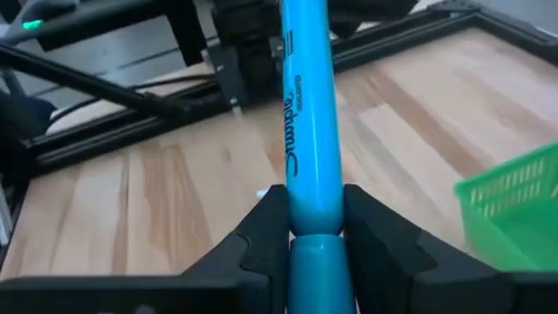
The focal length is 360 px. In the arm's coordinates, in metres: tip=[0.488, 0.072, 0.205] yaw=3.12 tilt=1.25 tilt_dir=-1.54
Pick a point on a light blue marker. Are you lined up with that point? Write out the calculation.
Light blue marker: pixel (306, 123)
Where the gripper would land if lowered vertically: (314, 195)
Gap right in the image ≈ 0.001 m
Gap up in the image ≈ 0.013 m
Image right, in the arm's axes = (cos(yaw), sin(yaw)) = (cos(3.12), sin(3.12)) = (-1.000, 0.022)
Image up, in the arm's axes = (-sin(yaw), cos(yaw)) = (-0.022, -1.000)
Move = gap right · image right + gap up · image up = 0.001 · (-1.000, 0.022) + 0.013 · (-0.022, -1.000) = (-0.001, -0.013) m
Goal = tip + move = (0.488, 0.072) + (-0.001, -0.013) = (0.487, 0.059) m
Length of the move = √((-0.001)² + (-0.013)²) = 0.013 m
Lined up (within 0.02 m)? 0.013 < 0.02, so yes
